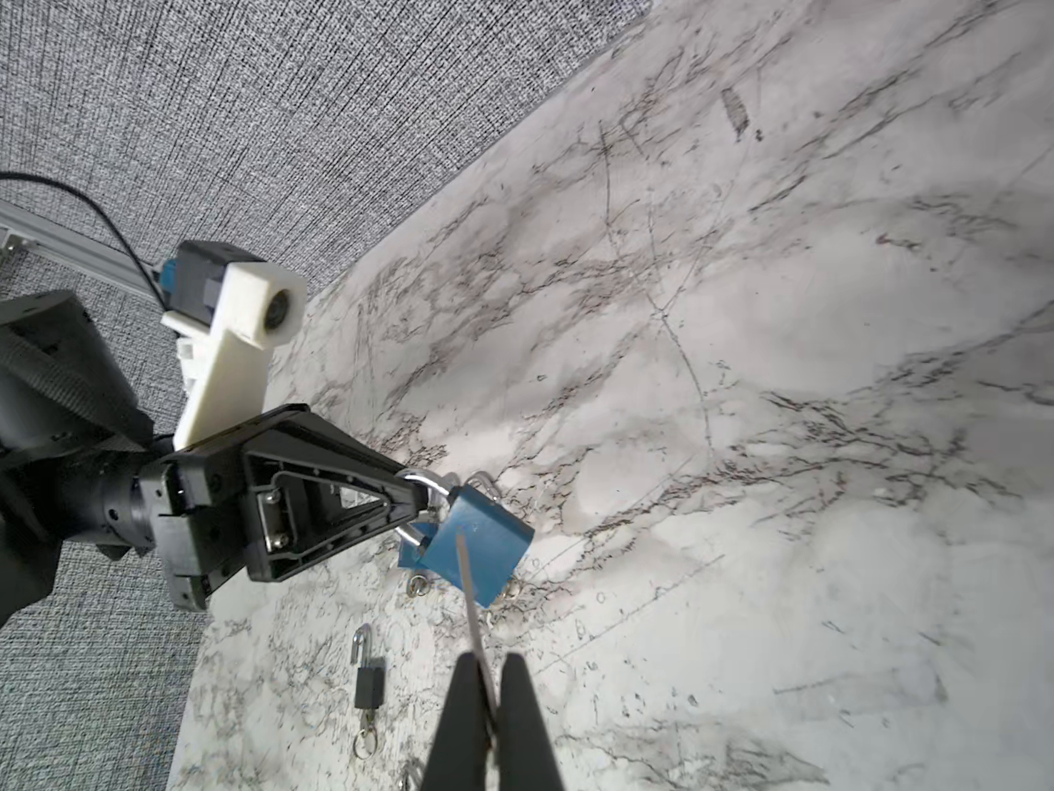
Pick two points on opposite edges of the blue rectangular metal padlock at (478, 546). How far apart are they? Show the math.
Actual size ≈ 3.8 cm
Endpoints: (442, 523), (514, 570)
Size in pixels = sqrt((514 - 442)^2 + (570 - 523)^2) = 86 px
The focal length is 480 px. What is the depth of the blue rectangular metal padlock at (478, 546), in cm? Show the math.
Distance = focal length * actual size / size in pixels = 480 * 3.8 / 86 = 21.2 cm
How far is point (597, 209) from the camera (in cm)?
37.4
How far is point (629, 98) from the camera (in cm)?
38.4
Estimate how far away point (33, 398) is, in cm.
20.9
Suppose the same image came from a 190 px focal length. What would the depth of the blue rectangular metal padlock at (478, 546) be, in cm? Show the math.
Distance = focal length * actual size / size in pixels = 190 * 3.8 / 86 = 8.4 cm
